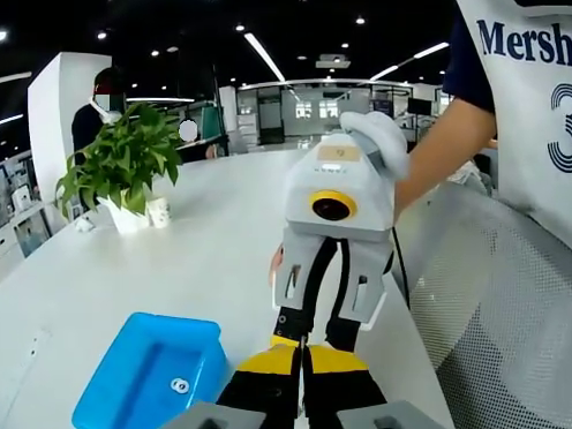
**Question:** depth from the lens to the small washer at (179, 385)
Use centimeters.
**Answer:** 19.1 centimeters

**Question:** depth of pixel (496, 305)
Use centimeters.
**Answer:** 17.1 centimeters

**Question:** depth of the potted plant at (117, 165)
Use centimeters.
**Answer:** 46.7 centimeters

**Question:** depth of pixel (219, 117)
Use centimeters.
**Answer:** 172.5 centimeters

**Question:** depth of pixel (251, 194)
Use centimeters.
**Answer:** 78.8 centimeters

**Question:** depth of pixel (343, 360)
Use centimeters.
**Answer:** 8.7 centimeters

